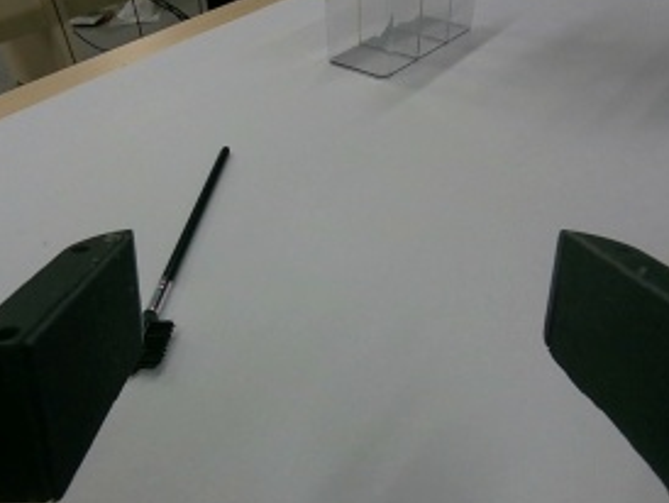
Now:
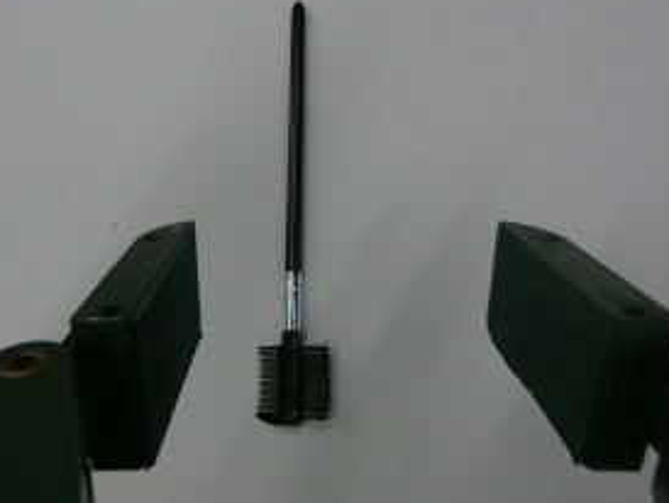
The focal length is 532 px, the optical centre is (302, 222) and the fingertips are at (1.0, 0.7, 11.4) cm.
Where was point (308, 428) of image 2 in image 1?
[138, 378]
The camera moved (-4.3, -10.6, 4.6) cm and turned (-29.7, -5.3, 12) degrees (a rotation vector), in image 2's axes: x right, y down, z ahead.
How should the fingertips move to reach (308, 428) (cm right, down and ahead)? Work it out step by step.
In image 1: (138, 378)
Lens distortion: small
Corrected for the turn = (138, 378) rotated by (29.7, 5.3, -12) degrees = (200, 122)
Disparity in y = 122 − 428 = -306 px
Pixels from centre = 122 − 222 = -100 px
Depth = (focal length × move down − pixels from centre × move ahead) / disparity = (532 × (-10.6) − (-100) × 4.6) / (-306) = (-5639.2 − (-460)) / (-306) = -5179.2 / (-306) = 16.9 cm
Right of the camera = (x − centre x) × depth / focal length = (308 − 302) × 16.9 / 532 = 0.2 cm
Down from the camera = (y − centre y) × depth / focal length = (428 − 222) × 16.9 / 532 = 6.5 cm
Offset = (right, down, depth) − fingertips = (0.2, 6.5, 16.9) − (1.0, 0.7, 11.4) = (-0.8, 5.8, 5.5) cm
If I closed now, would that point be between the fingertips? no
